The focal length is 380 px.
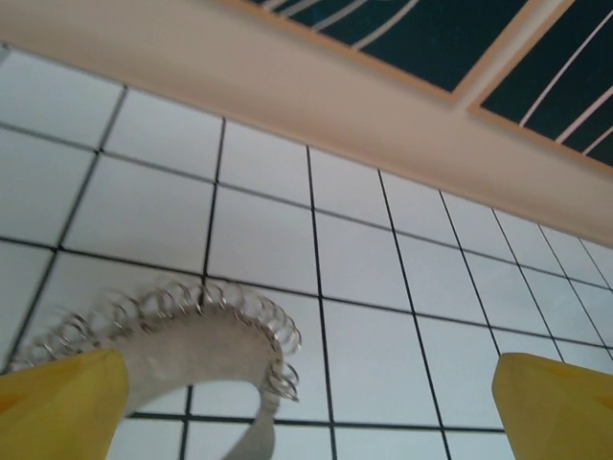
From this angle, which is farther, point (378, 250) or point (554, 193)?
point (554, 193)

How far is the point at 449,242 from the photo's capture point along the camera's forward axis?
456mm

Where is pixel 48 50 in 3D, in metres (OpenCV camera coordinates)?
(-0.244, -0.173, 0.358)

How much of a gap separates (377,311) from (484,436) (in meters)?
0.132

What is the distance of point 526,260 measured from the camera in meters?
0.510

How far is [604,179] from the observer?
0.566 metres

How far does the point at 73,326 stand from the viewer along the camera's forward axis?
0.230 metres

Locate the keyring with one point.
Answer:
[192,334]

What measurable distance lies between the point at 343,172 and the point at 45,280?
0.314 m

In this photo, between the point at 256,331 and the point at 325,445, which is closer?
the point at 325,445

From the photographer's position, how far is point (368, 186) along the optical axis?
45.3cm

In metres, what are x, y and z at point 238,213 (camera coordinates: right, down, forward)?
(-0.059, -0.017, 0.342)

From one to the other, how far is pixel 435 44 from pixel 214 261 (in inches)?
12.31

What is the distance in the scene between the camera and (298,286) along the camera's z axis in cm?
32.2

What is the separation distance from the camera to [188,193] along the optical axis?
0.331 metres

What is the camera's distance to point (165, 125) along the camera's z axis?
367 mm

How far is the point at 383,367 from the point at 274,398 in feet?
0.329
